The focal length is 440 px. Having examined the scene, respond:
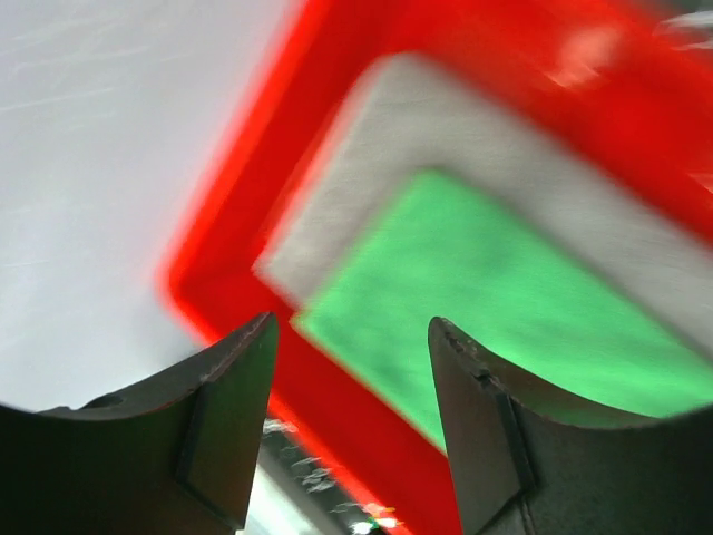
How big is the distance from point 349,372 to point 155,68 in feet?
0.930

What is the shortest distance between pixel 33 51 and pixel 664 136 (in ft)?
1.580

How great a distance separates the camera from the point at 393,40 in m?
0.272

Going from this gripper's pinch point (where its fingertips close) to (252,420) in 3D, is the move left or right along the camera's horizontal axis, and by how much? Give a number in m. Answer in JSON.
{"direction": "left", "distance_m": 0.027}

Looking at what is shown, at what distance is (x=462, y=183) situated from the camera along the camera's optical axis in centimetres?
26.1

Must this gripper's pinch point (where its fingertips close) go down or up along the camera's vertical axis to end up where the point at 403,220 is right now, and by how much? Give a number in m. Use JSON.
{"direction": "up", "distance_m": 0.052}

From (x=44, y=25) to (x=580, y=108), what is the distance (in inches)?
16.77

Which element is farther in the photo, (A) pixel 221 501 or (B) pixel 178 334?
(B) pixel 178 334

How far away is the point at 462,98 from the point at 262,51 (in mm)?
150

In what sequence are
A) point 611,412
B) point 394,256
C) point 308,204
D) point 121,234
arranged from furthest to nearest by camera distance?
point 121,234 → point 308,204 → point 394,256 → point 611,412

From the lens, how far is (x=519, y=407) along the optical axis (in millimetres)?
74

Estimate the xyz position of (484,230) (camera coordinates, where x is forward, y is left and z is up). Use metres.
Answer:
(0.259, -0.075, 0.025)

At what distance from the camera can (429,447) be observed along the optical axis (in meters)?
0.329

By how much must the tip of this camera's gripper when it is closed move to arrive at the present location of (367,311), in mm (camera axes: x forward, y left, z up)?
(143, -8, -8)

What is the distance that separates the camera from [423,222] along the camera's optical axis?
0.272 m

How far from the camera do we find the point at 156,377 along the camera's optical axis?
0.088 m

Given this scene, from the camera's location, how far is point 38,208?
41.0 cm

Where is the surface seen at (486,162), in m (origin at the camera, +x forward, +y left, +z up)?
(0.255, -0.075, 0.064)

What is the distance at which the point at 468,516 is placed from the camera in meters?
0.099

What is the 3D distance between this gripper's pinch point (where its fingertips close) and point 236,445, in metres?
0.057

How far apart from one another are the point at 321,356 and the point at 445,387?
220mm

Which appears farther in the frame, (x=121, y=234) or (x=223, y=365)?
(x=121, y=234)

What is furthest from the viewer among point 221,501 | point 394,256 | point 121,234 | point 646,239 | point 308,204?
point 121,234

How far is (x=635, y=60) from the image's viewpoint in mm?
200

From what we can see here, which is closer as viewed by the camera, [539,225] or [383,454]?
[539,225]

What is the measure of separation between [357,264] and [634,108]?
0.590 feet

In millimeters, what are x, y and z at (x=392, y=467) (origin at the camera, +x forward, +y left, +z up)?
(306, -24, -138)
